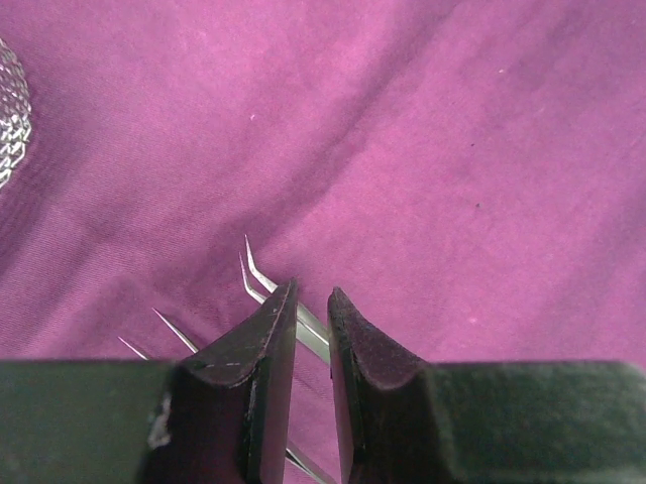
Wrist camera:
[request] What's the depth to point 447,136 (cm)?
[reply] ~16.9cm
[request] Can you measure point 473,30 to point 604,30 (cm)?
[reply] ~6.7cm
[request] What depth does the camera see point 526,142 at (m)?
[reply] ~0.180m
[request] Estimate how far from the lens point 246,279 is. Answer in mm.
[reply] ~161mm
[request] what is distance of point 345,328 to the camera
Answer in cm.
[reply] ~9.9cm
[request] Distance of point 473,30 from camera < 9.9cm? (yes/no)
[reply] no
